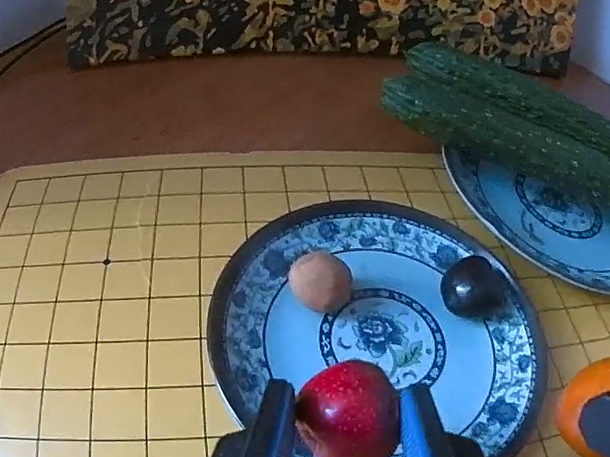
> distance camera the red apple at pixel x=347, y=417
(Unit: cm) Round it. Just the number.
12
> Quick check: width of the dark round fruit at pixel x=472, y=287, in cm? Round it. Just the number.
3
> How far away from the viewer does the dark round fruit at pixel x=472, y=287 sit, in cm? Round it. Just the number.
21
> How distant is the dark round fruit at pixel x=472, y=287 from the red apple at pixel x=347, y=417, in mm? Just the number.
110
